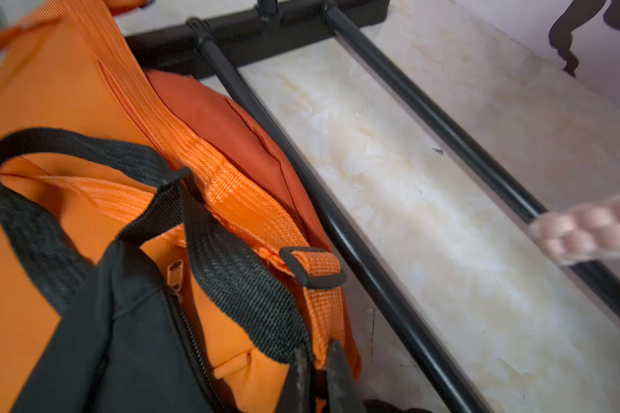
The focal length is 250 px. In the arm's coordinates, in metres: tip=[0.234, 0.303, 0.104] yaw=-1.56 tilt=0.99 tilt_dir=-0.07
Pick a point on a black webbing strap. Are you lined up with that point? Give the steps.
Black webbing strap: at (56, 281)
Going straight down, the gripper lands at: (321, 357)
Error right in the image ≈ -0.138 m
Error up in the image ≈ 0.033 m
Image right, in the arm's axes = (cos(yaw), sin(yaw)) = (cos(-1.56), sin(-1.56)) = (0.011, -1.000)
Image up, in the arm's axes = (-sin(yaw), cos(yaw)) = (1.000, 0.011)
Move = error right × image right + error up × image up = -0.138 × (0.011, -1.000) + 0.033 × (1.000, 0.011) = (0.031, 0.138) m
Target = tip + move = (0.234, 0.303) + (0.031, 0.138) = (0.265, 0.441) m
Length of the move = √(0.031² + 0.138²) = 0.141 m
Lined up (within 0.02 m)? 0.141 ≥ 0.02, so no
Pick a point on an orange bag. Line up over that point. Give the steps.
Orange bag: at (69, 79)
Going straight down, the gripper lands at: (321, 357)
Error right in the image ≈ -0.178 m
Error up in the image ≈ 0.161 m
Image right, in the arm's axes = (cos(yaw), sin(yaw)) = (cos(-1.56), sin(-1.56)) = (0.011, -1.000)
Image up, in the arm's axes = (-sin(yaw), cos(yaw)) = (1.000, 0.011)
Move = error right × image right + error up × image up = -0.178 × (0.011, -1.000) + 0.161 × (1.000, 0.011) = (0.159, 0.180) m
Target = tip + move = (0.234, 0.303) + (0.159, 0.180) = (0.393, 0.483) m
Length of the move = √(0.159² + 0.180²) = 0.240 m
Already lined up (within 0.02 m)? 0.240 ≥ 0.02, so no
